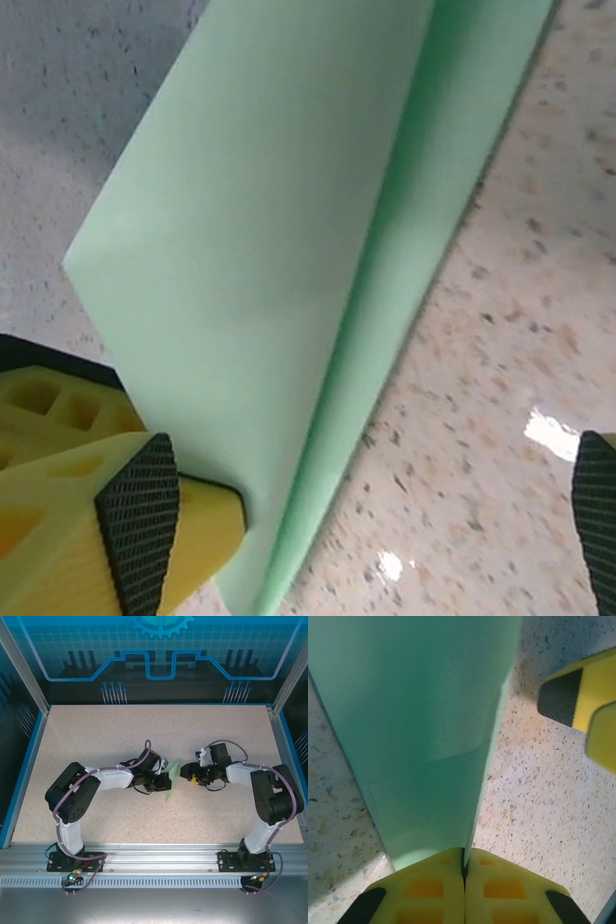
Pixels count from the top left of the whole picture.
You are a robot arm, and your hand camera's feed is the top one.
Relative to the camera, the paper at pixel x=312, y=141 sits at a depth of 0.109 meters.
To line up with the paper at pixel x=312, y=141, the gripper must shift left.
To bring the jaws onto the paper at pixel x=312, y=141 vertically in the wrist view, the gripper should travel 0.035 meters up.
